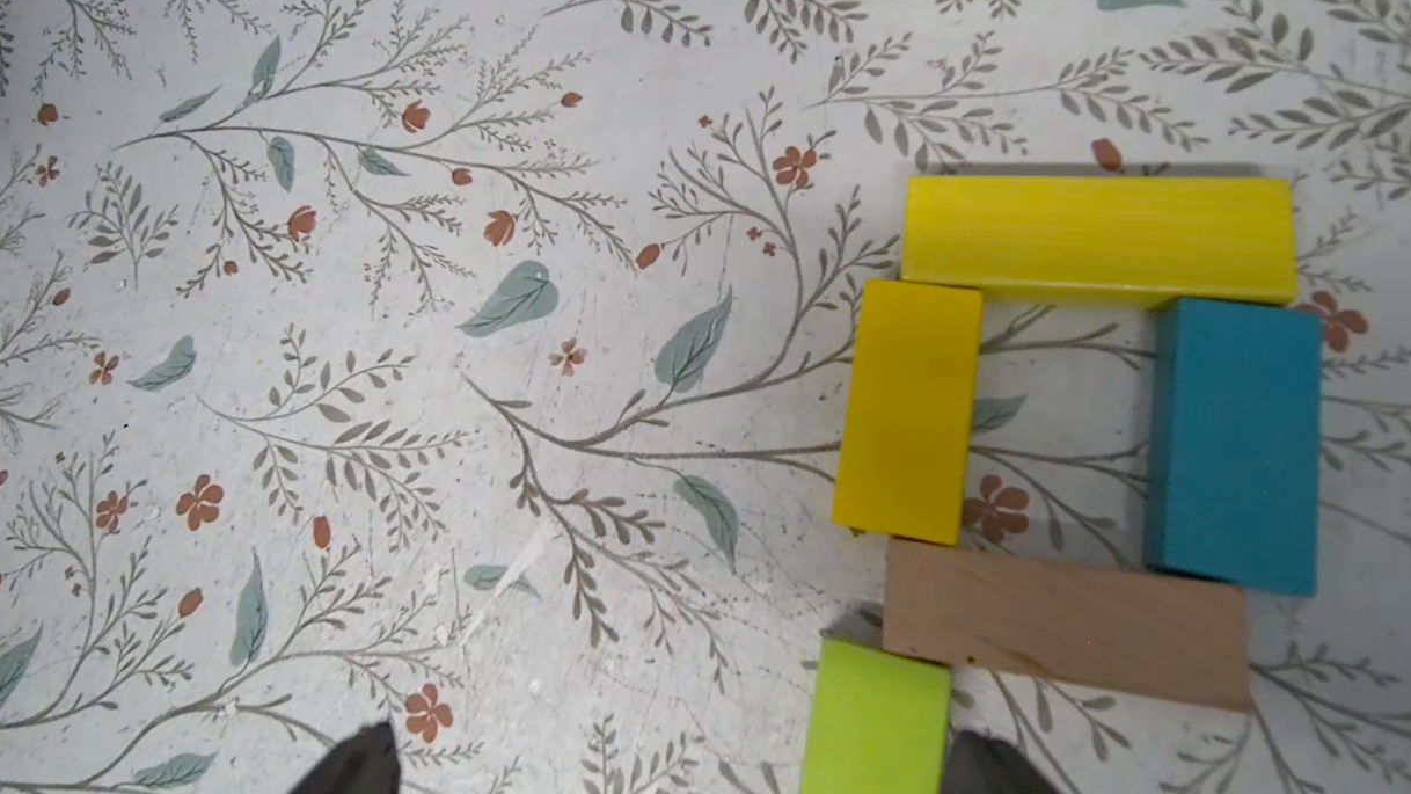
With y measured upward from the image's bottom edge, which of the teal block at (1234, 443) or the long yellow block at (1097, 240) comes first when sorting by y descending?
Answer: the long yellow block
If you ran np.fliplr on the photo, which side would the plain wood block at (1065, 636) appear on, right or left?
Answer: left
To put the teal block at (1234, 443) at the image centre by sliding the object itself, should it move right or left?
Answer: left
